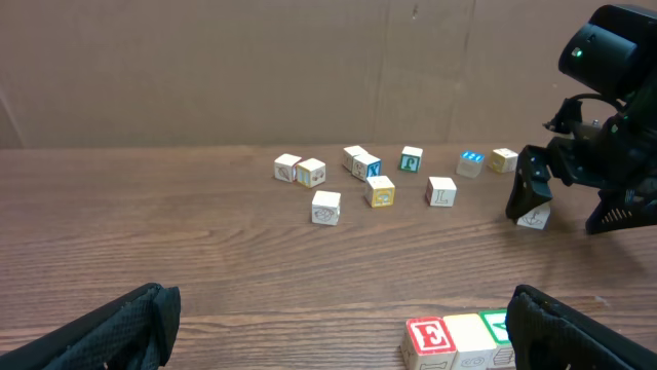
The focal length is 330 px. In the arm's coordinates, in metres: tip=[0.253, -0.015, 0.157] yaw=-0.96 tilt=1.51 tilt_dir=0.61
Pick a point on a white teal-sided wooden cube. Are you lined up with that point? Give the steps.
White teal-sided wooden cube: pixel (468, 332)
Going straight down, the gripper lands: below the picture
Error right in the picture ≈ 0.111 m
Error up in the picture ≈ 0.096 m
Picture right, in the arm's axes = (cos(yaw), sin(yaw)) = (cos(-0.96), sin(-0.96)) = (0.574, -0.819)
Picture up, in the arm's axes = (-sin(yaw), cos(yaw)) = (0.819, 0.574)
Move = error right × picture right + error up × picture up = 0.111 × (0.574, -0.819) + 0.096 × (0.819, 0.574) = (0.142, -0.036) m
Target = tip + move = (0.253, -0.015) + (0.142, -0.036) = (0.395, -0.051) m
Distance to move = √(0.142² + (-0.036)²) = 0.146 m
Lined up (within 0.02 m)? 0.146 ≥ 0.02, so no
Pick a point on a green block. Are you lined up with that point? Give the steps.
Green block: pixel (494, 318)
Going straight down, the gripper lands: below the picture
Error right in the picture ≈ 0.136 m
Error up in the picture ≈ 0.110 m
Picture right, in the arm's axes = (cos(yaw), sin(yaw)) = (cos(-0.96), sin(-0.96)) = (0.574, -0.819)
Picture up, in the arm's axes = (-sin(yaw), cos(yaw)) = (0.819, 0.574)
Move = error right × picture right + error up × picture up = 0.136 × (0.574, -0.819) + 0.110 × (0.819, 0.574) = (0.168, -0.048) m
Target = tip + move = (0.253, -0.015) + (0.168, -0.048) = (0.421, -0.063) m
Distance to move = √(0.168² + (-0.048)²) = 0.175 m
Lined up (within 0.02 m)? 0.175 ≥ 0.02, so no
